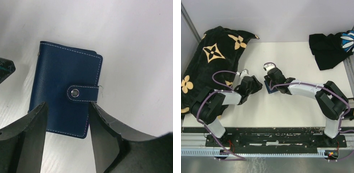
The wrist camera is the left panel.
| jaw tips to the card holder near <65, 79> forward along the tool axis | 4.2 cm. |
